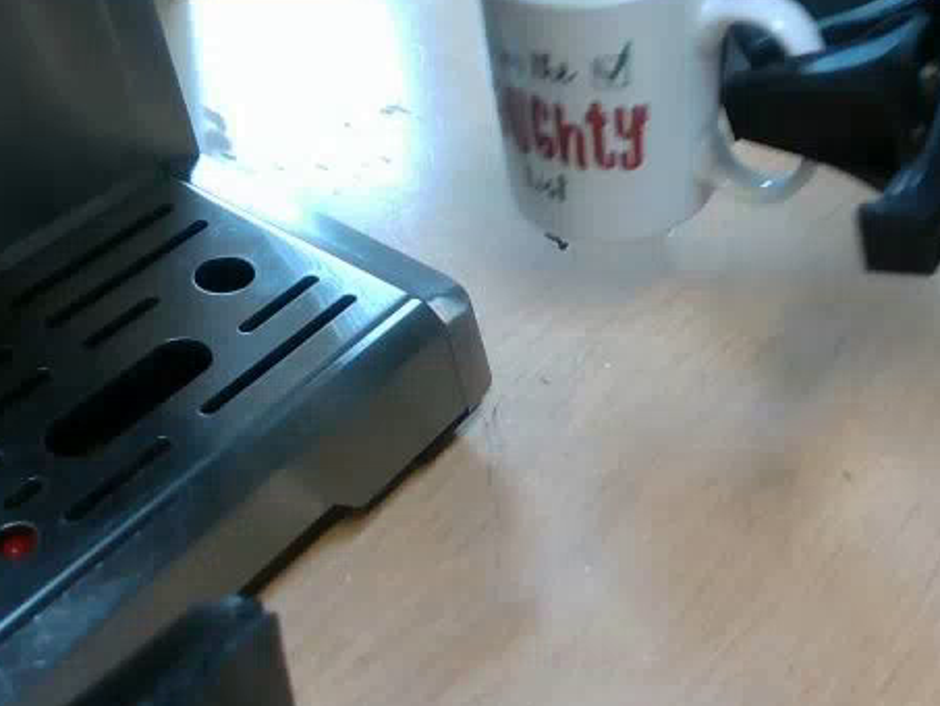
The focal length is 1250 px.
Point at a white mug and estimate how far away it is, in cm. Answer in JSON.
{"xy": [588, 79], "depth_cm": 39.2}
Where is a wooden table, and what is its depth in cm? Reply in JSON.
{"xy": [785, 495], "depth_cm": 44.1}
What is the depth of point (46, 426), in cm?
35.4
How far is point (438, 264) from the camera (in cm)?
51.3
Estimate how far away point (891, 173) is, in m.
0.387
